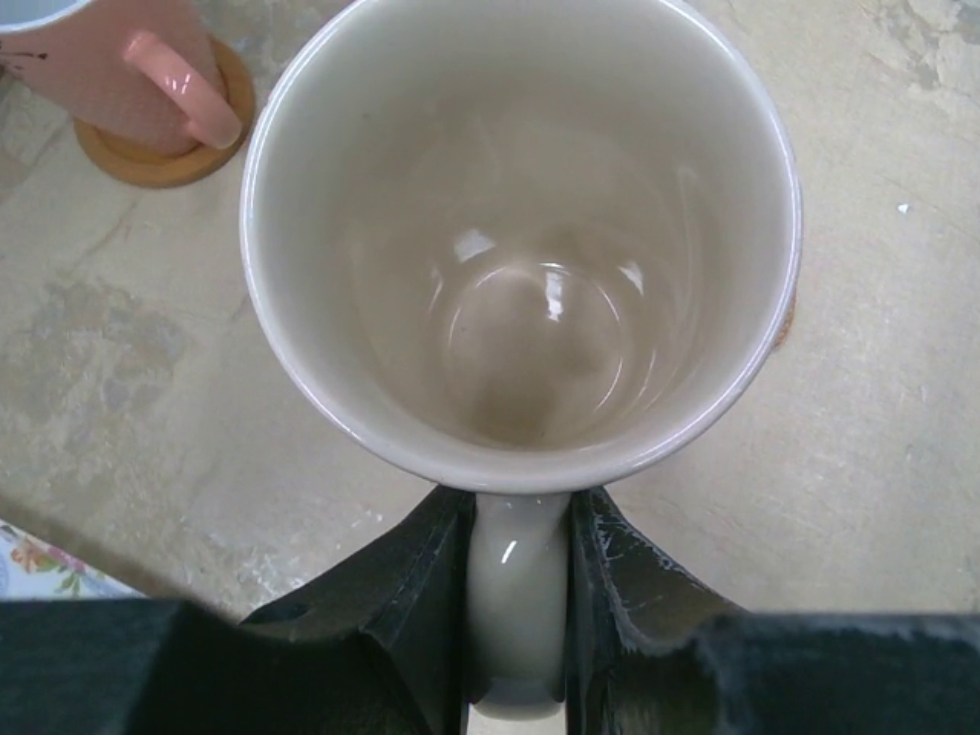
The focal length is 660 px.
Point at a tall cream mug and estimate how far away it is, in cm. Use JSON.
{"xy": [524, 199], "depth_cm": 15.6}
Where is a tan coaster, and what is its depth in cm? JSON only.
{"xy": [127, 161], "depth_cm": 32.6}
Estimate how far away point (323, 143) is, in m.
0.119
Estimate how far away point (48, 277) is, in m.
0.320
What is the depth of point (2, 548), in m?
0.289
